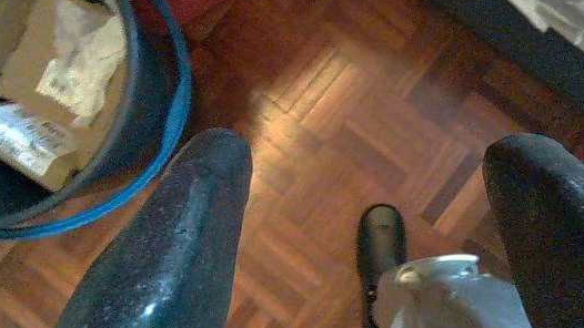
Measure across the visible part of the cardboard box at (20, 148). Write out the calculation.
Real size ~ 6.3 cm
Edge pixels: (10, 165), (40, 118)
Apparent size = sqrt((40 - 10)**2 + (165 - 118)**2) = 56 px
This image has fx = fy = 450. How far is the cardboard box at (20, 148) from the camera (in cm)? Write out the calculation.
Distance from the camera = focal length * real size / apparent size = 450 * 6.3 / 56 = 50.6 cm
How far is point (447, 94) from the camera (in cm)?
66.9
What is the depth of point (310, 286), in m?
0.656
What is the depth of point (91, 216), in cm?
48.0
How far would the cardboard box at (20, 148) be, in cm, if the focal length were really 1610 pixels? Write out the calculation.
Distance from the camera = focal length * real size / apparent size = 1610 * 6.3 / 56 = 181.1 cm
